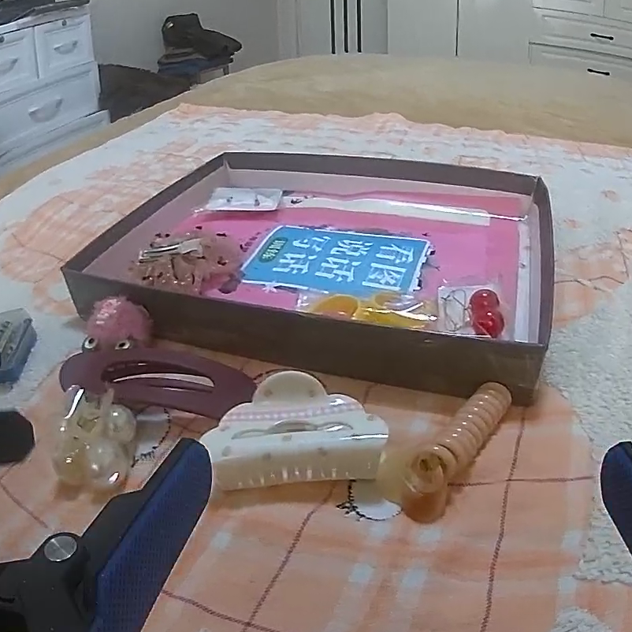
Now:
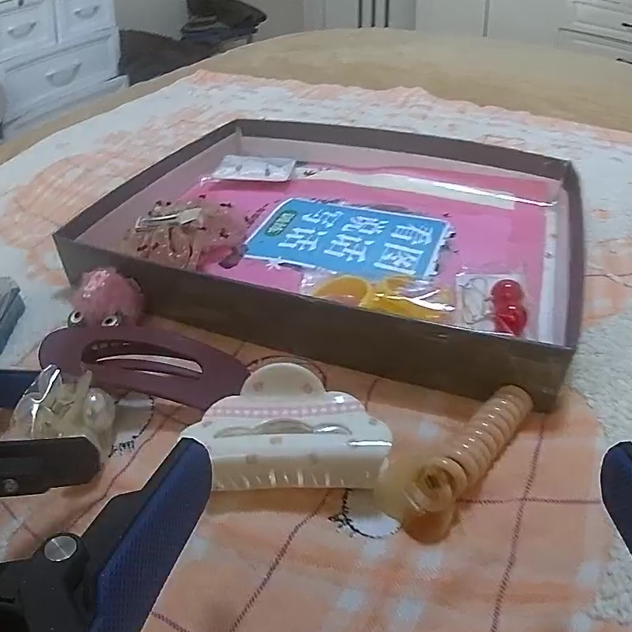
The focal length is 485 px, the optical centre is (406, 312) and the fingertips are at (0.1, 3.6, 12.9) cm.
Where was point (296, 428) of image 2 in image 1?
[304, 427]
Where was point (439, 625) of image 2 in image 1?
[441, 592]
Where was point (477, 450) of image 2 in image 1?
[465, 438]
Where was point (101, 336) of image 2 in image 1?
[117, 358]
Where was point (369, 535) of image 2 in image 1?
[374, 518]
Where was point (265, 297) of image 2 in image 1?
[266, 316]
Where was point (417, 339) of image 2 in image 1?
[405, 346]
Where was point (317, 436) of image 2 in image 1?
[323, 433]
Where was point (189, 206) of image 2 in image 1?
[188, 237]
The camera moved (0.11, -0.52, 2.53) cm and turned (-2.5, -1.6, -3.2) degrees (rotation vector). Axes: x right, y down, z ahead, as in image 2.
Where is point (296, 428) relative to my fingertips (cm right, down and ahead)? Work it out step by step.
Match in image 1: (304, 427)
Lens distortion: small
Corrected for the turn = (304, 427) rotated by (2.5, 1.6, 3.2) degrees = (313, 399)
Parallax in y = 399 - 428 = -29 px
Pixels from centre = 399 - 312 = 87 px
Depth = (focal length · move down - pixels from centre · move ahead) / parallax = (485 · (-0.52) - 87 · 2.53) / (-29) = (-252.2 - 220.11) / (-29) = -472.31 / (-29) = 16.3 cm
Right of the camera = (x - centre x) · depth / focal length = (296 - 406) · 16.3 / 485 = -3.7 cm
Down from the camera = (y - centre y) · depth / focal length = (428 - 312) · 16.3 / 485 = 3.9 cm
From the fingertips = (right, down, depth) - fingertips = (-3.7, 3.9, 16.3) - (0.1, 3.6, 12.9) = (-3.8, 0.3, 3.4) cm
Between the fingers? no
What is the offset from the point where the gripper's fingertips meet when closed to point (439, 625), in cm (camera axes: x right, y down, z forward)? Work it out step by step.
Match in image 1: (441, 592)
Lens distortion: too large to triangulate
Estimated depth ≈ 12.5 cm
Right of the camera ≈ 1.0 cm
Down from the camera ≈ 9.5 cm
From the fingertips = (right, down, depth) - fingertips = (1.0, 9.5, 12.5) - (0.1, 3.6, 12.9) = (0.9, 5.9, -0.4) cm
Between the fingers? no
